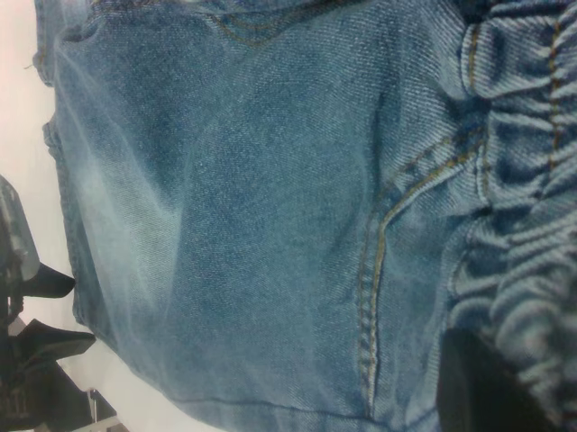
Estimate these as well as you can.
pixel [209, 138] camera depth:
25.0 cm
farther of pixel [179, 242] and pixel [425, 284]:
Pixel [179, 242]
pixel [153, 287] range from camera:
32.3 cm
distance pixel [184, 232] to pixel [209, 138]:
5.9 cm
